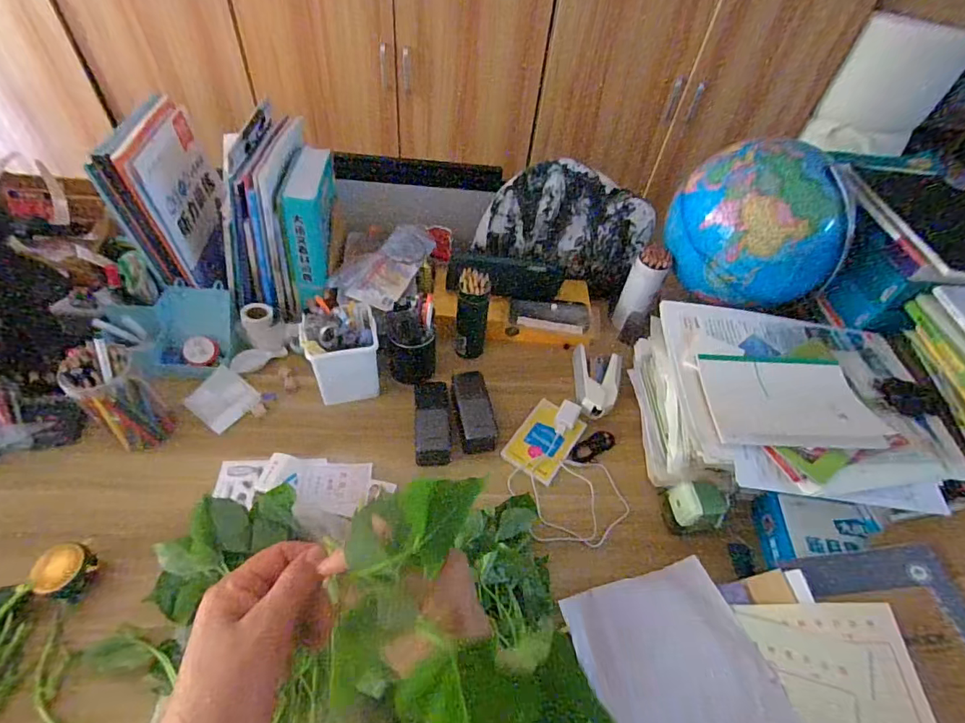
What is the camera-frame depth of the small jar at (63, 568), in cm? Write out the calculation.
Edges: (29, 571), (97, 571)
True size across the line of sight ≈ 8.1 cm
Size in pixels = 97 − 29 = 68 px
Focal length ≈ 470 px
Depth = focal length × true size ÷ size in pixels = 470 × 8.1 ÷ 68 = 56.0 cm
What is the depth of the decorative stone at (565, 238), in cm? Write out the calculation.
Edges: (495, 193), (642, 252)
True size across the line of sight ≈ 30.7 cm
Size in pixels = √((642 − 495)² + (252 − 193)²) = 158 px
Depth = focal length × true size ÷ size in pixels = 470 × 30.7 ÷ 158 = 91.3 cm
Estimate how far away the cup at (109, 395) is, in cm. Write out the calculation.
Edges: (69, 350), (165, 440)
True size across the line of sight ≈ 18.3 cm
Size in pixels = √((165 − 69)² + (440 − 350)²) = 132 px
Depth = focal length × true size ÷ size in pixels = 470 × 18.3 ÷ 132 = 65.2 cm
